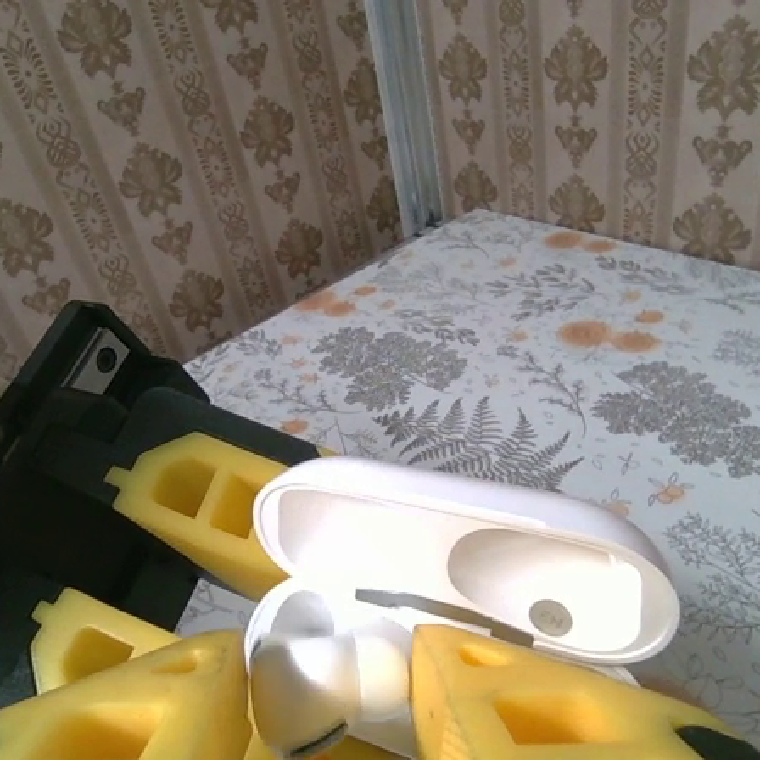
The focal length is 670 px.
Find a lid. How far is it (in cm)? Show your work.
Pixel: (538, 560)
Opposite edges: (262, 491), (678, 608)
Size in pixels = sqrt((678 - 262)^2 + (608 - 491)^2) = 432 px
Real size ≈ 5.7 cm
Depth = focal length * real size / size in pixels = 670 * 5.7 / 432 = 8.8 cm
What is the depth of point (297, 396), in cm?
57.4
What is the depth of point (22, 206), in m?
0.603
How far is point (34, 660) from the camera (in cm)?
10.8
